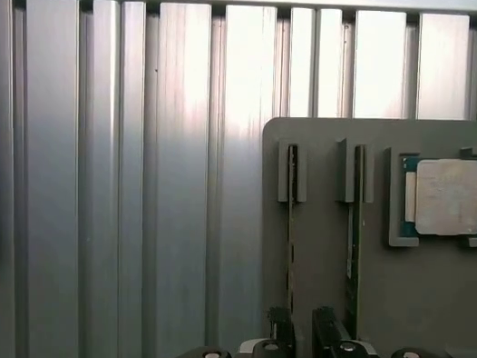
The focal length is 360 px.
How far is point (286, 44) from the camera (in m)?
0.220
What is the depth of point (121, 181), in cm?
21.7
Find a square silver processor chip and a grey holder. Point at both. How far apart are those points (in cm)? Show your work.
Square silver processor chip: pixel (452, 196), depth: about 20.3 cm
Grey holder: pixel (422, 291), depth: about 21.8 cm
Offset across the image: about 5.8 cm
Depth offset = 21.8 - 20.3 = 1.5 cm
Straight-line distance = sqrt(offset across the image^2 + depth offset^2) = sqrt(5.8^2 + 1.5^2) = 6.0 cm
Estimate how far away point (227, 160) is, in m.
0.218
